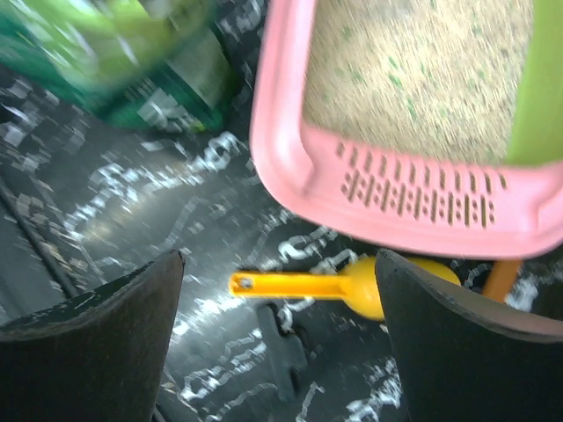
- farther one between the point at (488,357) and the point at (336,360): point at (336,360)
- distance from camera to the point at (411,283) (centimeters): 10.8
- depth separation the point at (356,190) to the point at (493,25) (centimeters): 8.8
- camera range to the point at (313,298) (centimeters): 35.8
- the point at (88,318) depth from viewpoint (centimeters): 7.7
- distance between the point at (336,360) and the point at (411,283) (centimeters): 28.0
